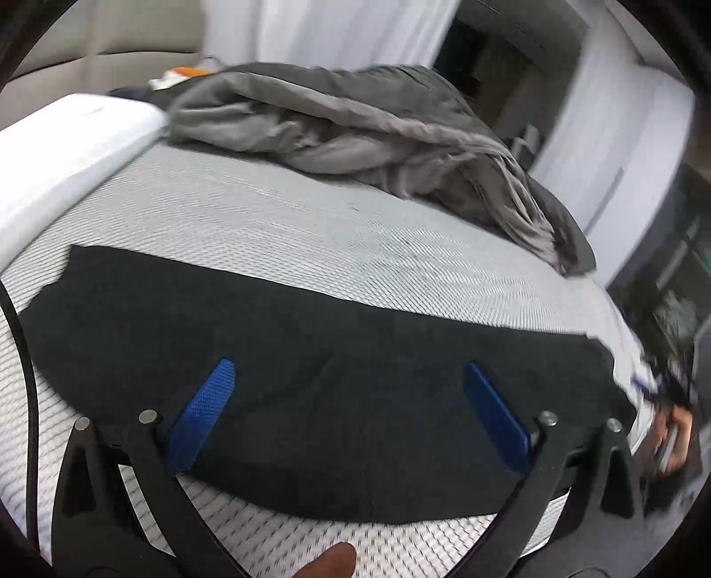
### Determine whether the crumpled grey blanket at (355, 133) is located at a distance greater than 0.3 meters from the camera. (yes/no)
yes

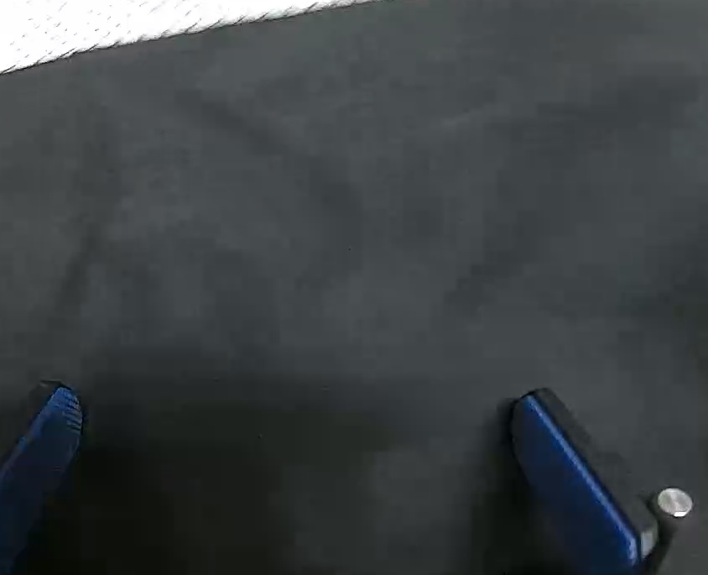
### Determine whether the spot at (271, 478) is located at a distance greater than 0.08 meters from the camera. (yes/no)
yes

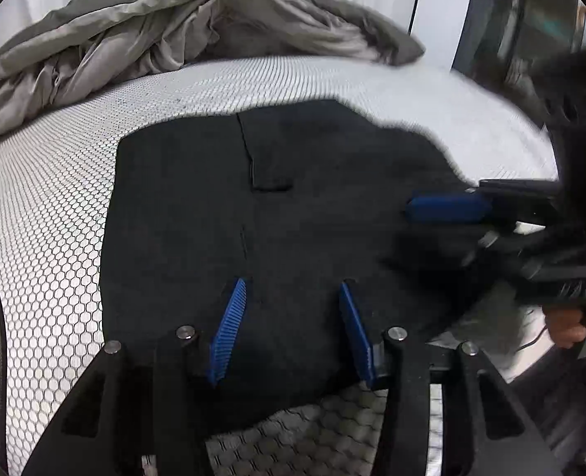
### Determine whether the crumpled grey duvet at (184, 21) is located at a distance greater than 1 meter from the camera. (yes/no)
no

